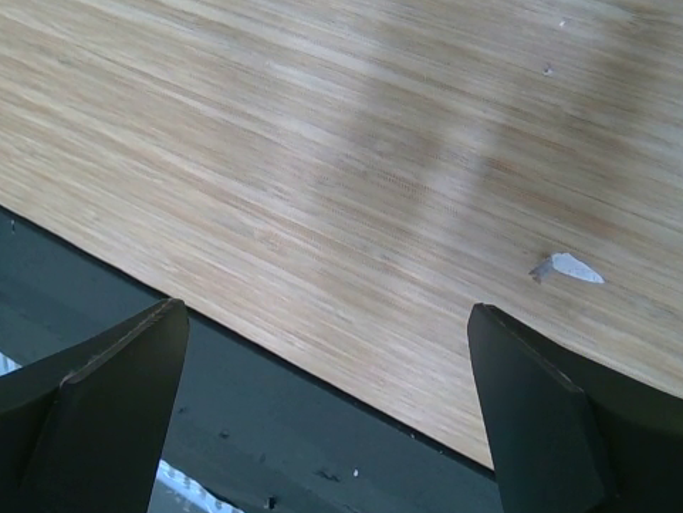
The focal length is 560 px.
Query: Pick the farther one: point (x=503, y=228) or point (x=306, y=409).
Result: point (x=306, y=409)
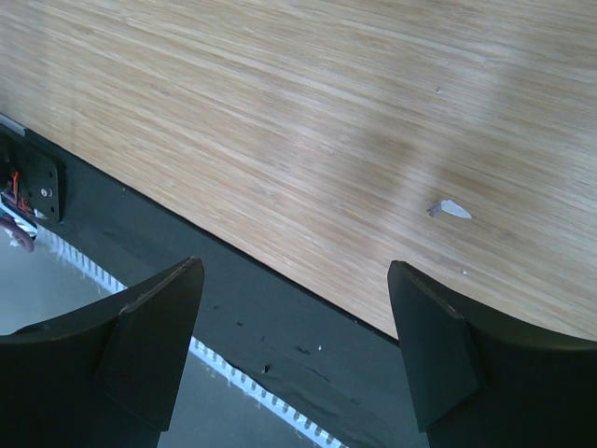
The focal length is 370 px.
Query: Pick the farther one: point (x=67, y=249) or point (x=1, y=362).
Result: point (x=67, y=249)
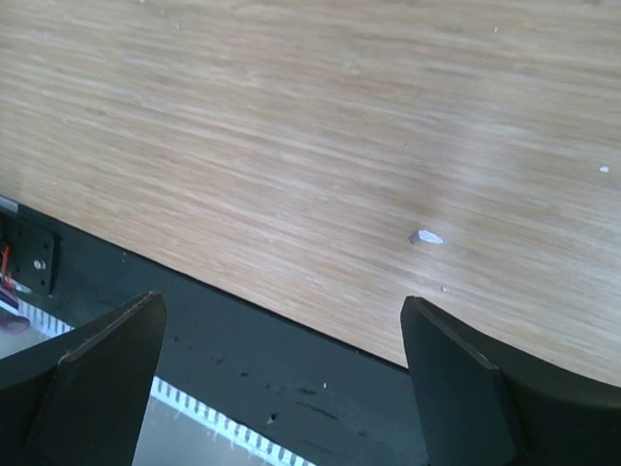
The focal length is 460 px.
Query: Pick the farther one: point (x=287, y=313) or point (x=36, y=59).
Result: point (x=36, y=59)
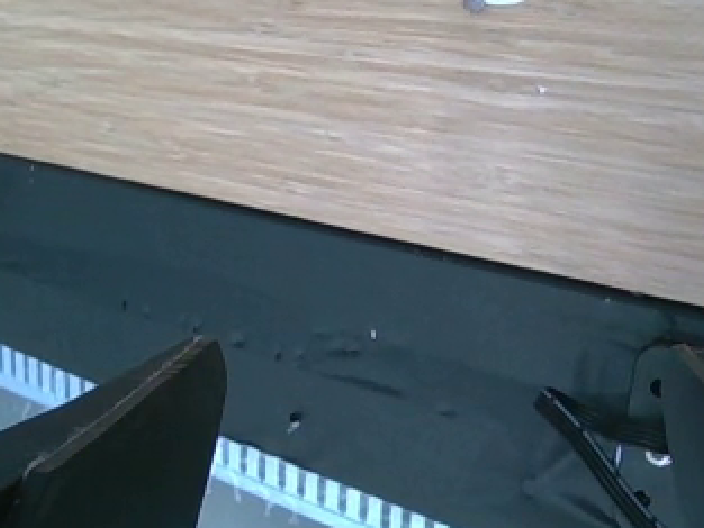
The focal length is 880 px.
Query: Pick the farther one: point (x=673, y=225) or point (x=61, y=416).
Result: point (x=673, y=225)
